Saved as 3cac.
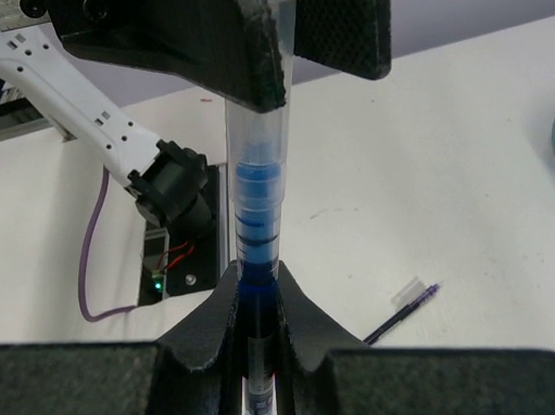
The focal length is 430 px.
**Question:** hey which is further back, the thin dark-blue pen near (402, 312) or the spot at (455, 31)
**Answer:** spot at (455, 31)

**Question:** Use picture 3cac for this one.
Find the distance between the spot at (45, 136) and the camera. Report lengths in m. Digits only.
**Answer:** 0.797

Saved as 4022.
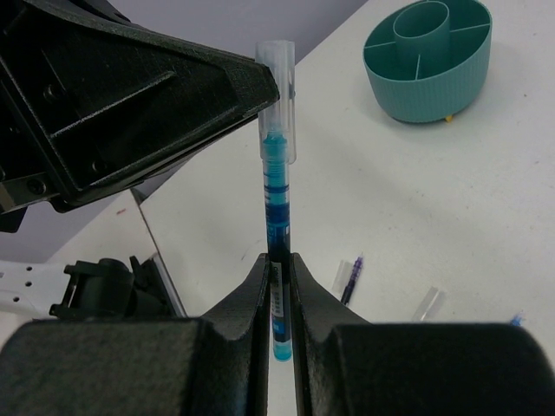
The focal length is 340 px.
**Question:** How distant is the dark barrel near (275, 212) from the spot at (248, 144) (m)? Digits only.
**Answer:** 0.497

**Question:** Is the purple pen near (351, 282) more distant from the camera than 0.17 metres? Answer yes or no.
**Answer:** Yes

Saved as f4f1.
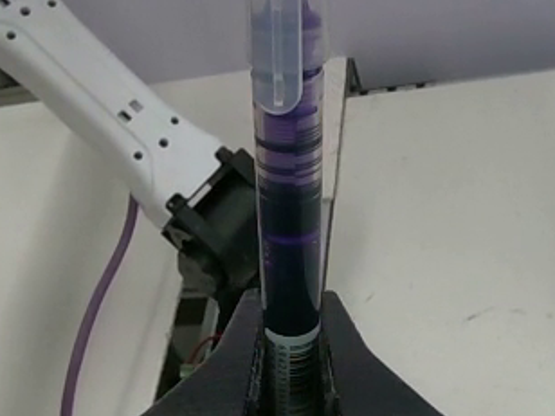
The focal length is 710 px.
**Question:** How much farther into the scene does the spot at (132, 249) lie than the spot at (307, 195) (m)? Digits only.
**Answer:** 0.568

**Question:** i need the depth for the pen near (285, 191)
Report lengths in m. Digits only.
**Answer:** 0.093

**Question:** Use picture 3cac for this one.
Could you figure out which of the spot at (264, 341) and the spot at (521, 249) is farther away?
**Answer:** spot at (521, 249)

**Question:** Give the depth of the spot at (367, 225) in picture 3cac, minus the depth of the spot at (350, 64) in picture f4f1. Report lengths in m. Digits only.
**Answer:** -0.211

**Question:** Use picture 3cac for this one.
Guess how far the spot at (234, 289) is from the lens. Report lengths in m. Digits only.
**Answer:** 0.111

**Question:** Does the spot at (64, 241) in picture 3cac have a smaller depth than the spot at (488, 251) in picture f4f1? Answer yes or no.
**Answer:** No

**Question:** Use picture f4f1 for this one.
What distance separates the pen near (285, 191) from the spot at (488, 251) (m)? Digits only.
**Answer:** 0.487

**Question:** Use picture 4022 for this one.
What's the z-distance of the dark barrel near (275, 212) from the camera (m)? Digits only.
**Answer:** 0.129

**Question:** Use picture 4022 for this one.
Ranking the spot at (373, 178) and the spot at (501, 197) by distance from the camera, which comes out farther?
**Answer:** spot at (373, 178)

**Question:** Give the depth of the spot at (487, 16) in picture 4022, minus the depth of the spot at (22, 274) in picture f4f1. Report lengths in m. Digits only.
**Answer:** -0.296

